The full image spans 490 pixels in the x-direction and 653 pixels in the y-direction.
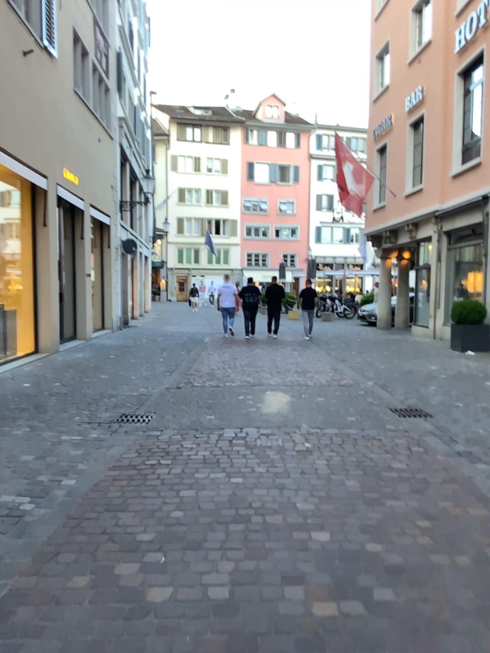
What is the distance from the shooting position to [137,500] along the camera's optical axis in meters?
3.22

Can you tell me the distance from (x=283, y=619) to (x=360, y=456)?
2093 millimetres

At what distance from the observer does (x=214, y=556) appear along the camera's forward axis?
2.50 metres

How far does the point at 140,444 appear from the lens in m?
4.32

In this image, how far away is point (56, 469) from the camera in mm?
3775

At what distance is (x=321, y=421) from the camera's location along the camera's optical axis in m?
4.98

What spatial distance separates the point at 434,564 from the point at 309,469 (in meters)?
1.33

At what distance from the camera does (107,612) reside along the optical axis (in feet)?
6.87

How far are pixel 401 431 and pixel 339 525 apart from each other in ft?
6.57

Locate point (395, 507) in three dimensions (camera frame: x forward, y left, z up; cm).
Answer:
(306, -86, -107)

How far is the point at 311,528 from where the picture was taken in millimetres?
2789

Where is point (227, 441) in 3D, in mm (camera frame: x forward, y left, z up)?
(4359, 136, -987)

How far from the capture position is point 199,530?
2781 mm

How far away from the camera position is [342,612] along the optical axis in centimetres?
206

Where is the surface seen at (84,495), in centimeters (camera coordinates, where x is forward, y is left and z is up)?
(332, 98, -108)
